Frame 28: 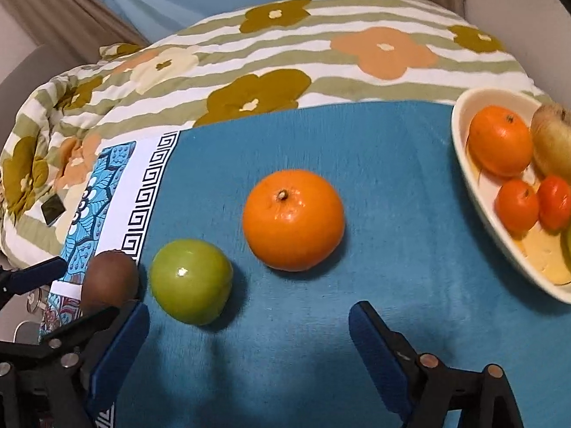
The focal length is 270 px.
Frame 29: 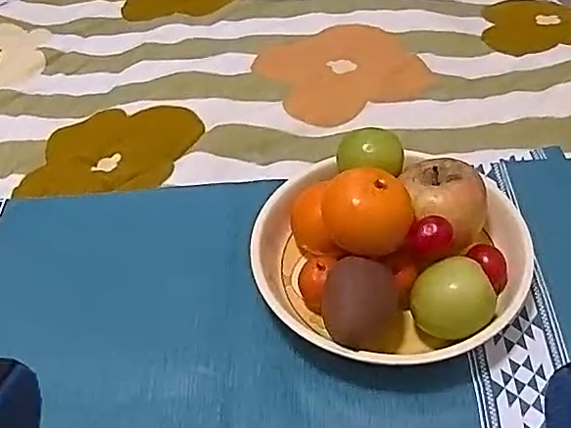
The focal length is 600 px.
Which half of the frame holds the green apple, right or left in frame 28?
left
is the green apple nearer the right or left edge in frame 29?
right
